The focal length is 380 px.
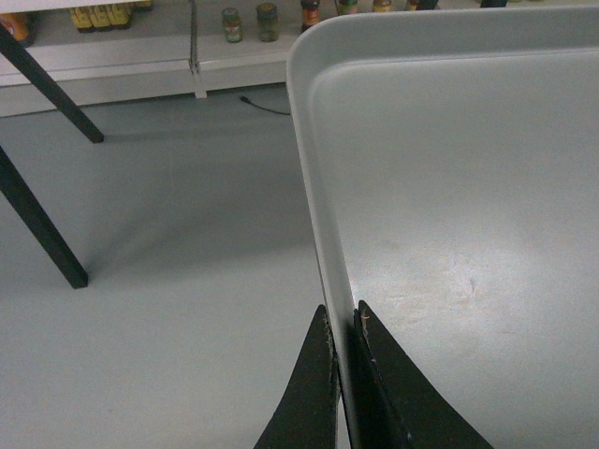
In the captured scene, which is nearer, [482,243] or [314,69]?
[482,243]

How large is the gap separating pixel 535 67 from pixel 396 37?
2.44 inches

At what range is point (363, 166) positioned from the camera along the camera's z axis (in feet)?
0.430

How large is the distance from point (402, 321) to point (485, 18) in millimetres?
132

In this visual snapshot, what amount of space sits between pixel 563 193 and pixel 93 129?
1.378m

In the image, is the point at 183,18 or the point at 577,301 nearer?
the point at 577,301

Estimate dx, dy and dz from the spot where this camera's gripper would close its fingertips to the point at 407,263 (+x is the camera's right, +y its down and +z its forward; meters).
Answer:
(0.021, -0.013, 0.009)

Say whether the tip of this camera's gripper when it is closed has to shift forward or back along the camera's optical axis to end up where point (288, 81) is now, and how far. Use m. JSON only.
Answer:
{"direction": "forward", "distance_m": 0.034}

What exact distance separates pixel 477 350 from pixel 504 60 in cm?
12.6

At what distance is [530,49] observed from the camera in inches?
6.37

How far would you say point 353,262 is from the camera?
0.360ft

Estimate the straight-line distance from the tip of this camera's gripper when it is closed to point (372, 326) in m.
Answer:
0.018

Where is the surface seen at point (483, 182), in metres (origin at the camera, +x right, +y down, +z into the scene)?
(0.059, -0.016, 0.125)

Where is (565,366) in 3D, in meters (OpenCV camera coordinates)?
(0.073, 0.038, 0.104)

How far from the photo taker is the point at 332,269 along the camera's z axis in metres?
0.101

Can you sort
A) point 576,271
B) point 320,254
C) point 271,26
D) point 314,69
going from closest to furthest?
point 320,254 < point 576,271 < point 314,69 < point 271,26

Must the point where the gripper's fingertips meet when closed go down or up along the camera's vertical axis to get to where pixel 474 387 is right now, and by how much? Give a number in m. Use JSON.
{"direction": "down", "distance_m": 0.020}

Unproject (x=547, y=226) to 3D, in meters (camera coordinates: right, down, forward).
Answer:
(0.079, -0.001, 0.122)

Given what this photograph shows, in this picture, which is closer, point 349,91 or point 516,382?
point 516,382

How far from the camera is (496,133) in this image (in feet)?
0.454

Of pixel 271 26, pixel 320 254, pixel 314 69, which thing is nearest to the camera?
pixel 320 254

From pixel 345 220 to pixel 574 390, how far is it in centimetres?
7.8

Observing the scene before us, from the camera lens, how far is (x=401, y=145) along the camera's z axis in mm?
137

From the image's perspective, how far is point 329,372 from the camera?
0.239ft

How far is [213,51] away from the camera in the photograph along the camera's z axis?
1285 mm

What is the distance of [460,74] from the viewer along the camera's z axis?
157 mm
